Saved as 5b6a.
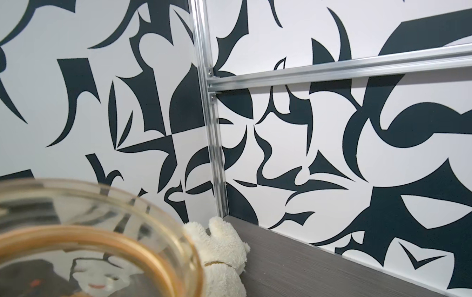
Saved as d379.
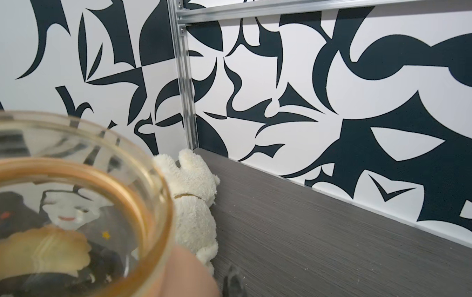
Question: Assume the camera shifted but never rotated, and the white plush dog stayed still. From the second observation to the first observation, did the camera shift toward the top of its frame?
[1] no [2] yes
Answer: 2

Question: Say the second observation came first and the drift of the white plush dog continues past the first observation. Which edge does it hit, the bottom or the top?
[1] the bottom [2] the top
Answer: 1

